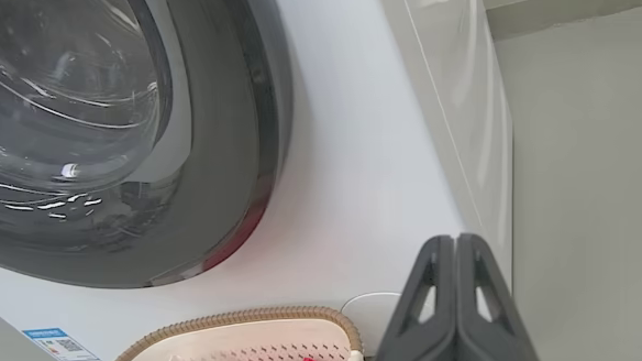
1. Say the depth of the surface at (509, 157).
Approx. 0.794 meters.
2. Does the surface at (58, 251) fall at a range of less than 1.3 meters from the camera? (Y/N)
Y.
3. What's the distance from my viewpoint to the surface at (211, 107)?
Approx. 0.404 meters.
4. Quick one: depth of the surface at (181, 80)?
Approx. 0.406 meters.
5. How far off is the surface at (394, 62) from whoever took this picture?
Approx. 0.377 meters.
